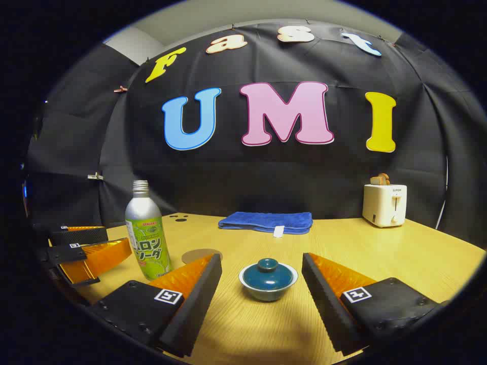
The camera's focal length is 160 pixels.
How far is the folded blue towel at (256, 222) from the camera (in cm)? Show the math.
Actual size ≈ 36.8 cm
Opposite edges: (218, 222), (312, 223)
Apparent size = √((312 − 218)² + (223 − 222)²) = 94 px
Depth = focal length × actual size / apparent size = 160 × 36.8 / 94 = 62.6 cm
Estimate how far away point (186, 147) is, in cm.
69.1
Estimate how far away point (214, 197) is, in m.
0.767
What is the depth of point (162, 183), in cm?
78.4
